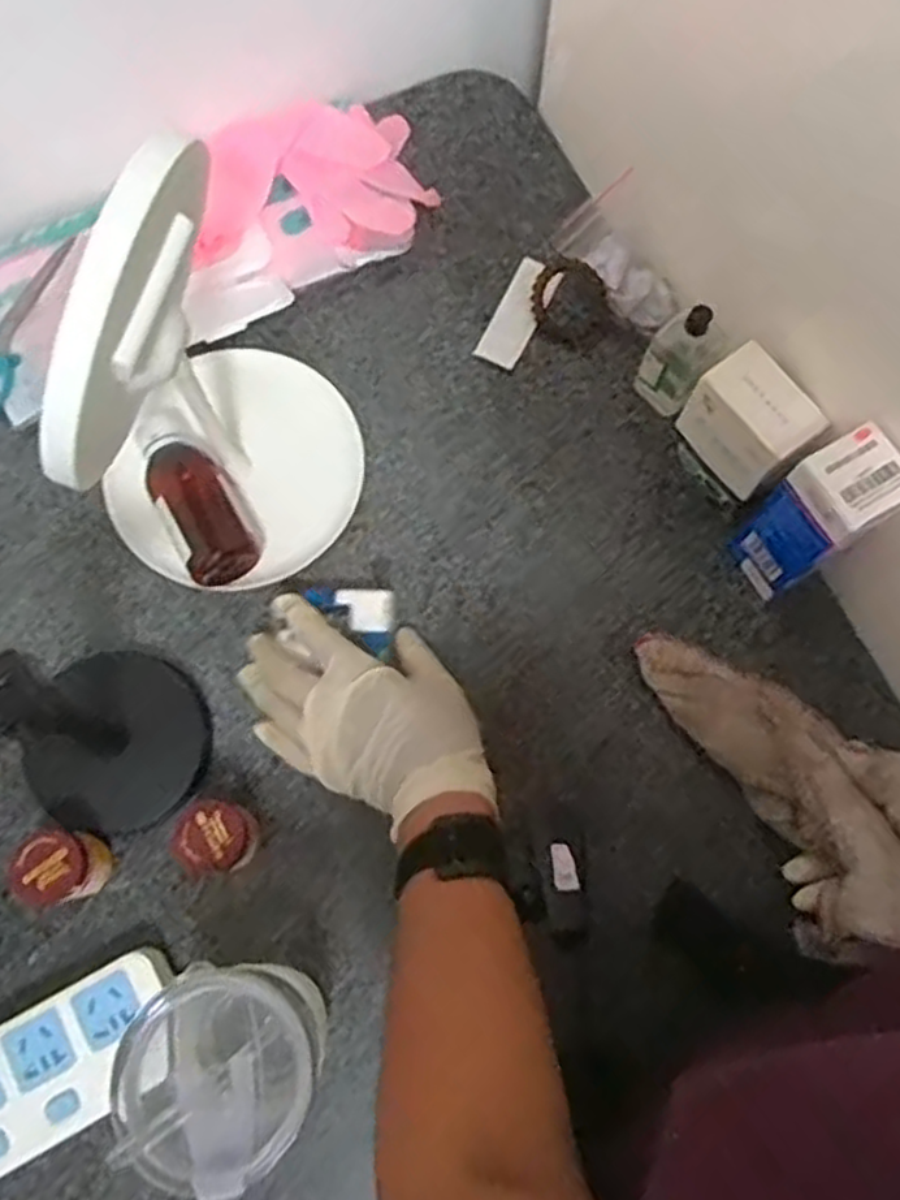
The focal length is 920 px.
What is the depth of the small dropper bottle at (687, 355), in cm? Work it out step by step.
Edges: (713, 311), (643, 399)
Real size ~ 7.3 cm
Apparent size = sqrt((713 - 643)**2 + (399 - 311)**2) = 112 px
Depth = focal length * real size / apparent size = 920 * 7.3 / 112 = 60.0 cm
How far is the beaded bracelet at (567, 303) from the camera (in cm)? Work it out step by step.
Edges: (571, 258), (571, 350)
Real size ~ 6.4 cm
Apparent size = 350 - 258 = 92 px
Depth = focal length * real size / apparent size = 920 * 6.4 / 92 = 64.0 cm
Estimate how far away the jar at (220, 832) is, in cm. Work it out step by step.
Edges: (172, 837), (259, 837)
Real size ~ 5.1 cm
Apparent size = 259 - 172 = 87 px
Depth = focal length * real size / apparent size = 920 * 5.1 / 87 = 53.9 cm
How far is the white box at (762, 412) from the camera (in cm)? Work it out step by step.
Edges: (698, 460), (792, 379)
Real size ~ 7.5 cm
Apparent size = sqrt((792 - 698)**2 + (460 - 379)**2) = 124 px
Depth = focal length * real size / apparent size = 920 * 7.5 / 124 = 55.6 cm
